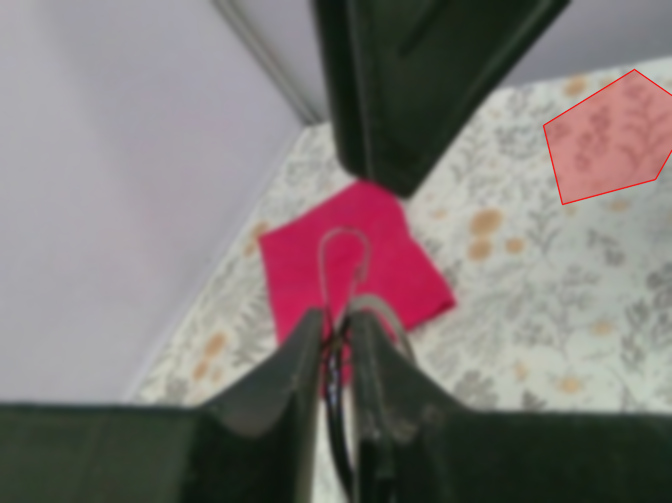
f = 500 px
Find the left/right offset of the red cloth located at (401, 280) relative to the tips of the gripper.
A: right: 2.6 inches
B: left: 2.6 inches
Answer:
A
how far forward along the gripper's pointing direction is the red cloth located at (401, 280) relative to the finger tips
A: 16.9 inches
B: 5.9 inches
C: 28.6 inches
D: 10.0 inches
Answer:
D
